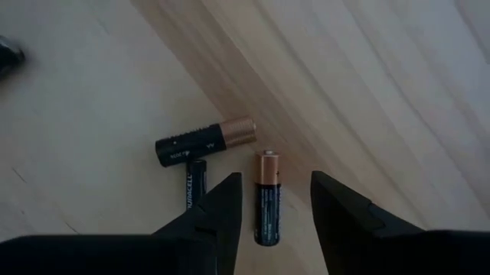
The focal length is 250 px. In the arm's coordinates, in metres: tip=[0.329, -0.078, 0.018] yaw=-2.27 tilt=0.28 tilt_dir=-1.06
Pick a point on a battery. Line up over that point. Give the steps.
Battery: pixel (266, 196)
Spot straight below the gripper: (264, 173)
Error right in the picture ~ 0.001 m
Error up in the picture ~ -0.012 m
Picture right, in the arm's axes = (cos(yaw), sin(yaw)) = (cos(-2.27), sin(-2.27)) = (-0.644, -0.765)
Picture up, in the arm's axes = (-sin(yaw), cos(yaw)) = (0.765, -0.644)
Move = error right * picture right + error up * picture up = 0.001 * (-0.644, -0.765) + (-0.012) * (0.765, -0.644) = (-0.010, 0.007) m
Goal = tip + move = (0.329, -0.078) + (-0.010, 0.007) = (0.319, -0.071) m
Distance to move = sqrt((-0.010)**2 + 0.007**2) = 0.012 m
Lined up to begin with (within 0.02 m)? 0.012 < 0.02, so yes
